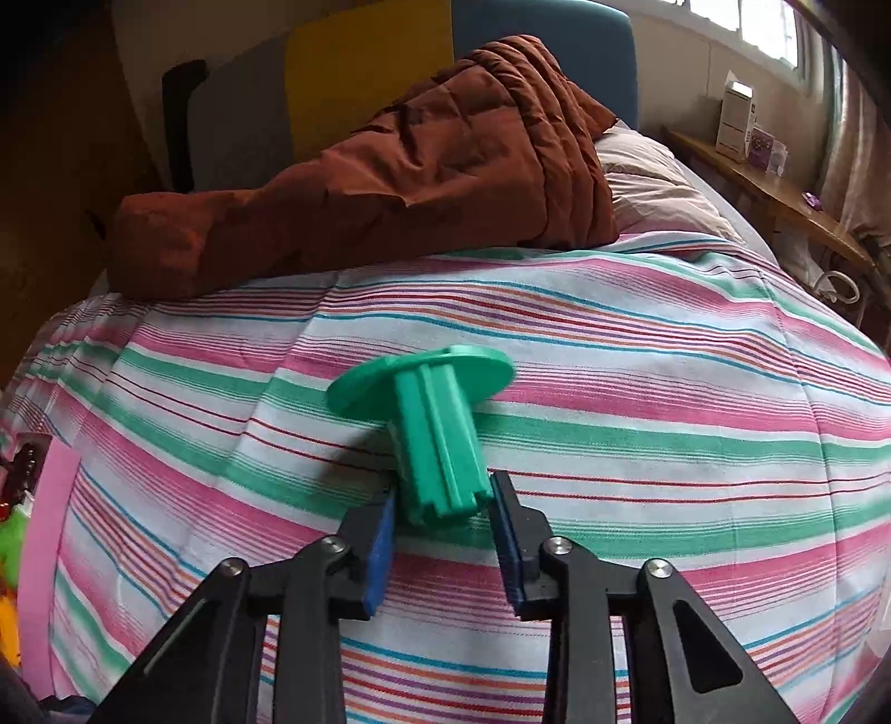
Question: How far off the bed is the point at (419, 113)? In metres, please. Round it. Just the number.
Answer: 0.07

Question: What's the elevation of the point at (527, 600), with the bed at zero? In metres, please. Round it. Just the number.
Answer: 0.05

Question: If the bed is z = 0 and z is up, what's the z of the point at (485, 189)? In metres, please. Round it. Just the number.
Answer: 0.04

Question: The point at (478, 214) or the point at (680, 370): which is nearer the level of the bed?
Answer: point at (680, 370)

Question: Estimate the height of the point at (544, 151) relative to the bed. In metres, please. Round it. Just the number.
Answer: 0.05

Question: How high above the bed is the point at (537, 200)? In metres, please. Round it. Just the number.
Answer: 0.03

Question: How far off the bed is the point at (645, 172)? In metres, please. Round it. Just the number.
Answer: 0.02

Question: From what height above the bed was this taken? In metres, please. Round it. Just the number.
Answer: 0.13

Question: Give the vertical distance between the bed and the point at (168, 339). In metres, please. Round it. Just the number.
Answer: 0.00

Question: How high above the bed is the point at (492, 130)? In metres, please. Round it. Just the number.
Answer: 0.07

